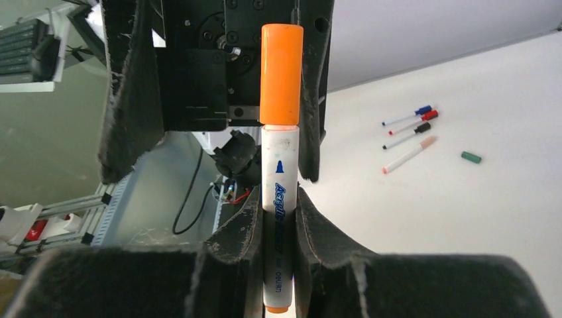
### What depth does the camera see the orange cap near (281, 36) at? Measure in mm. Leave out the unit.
85

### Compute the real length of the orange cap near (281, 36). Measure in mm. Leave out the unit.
30

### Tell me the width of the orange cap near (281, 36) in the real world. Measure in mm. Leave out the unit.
13

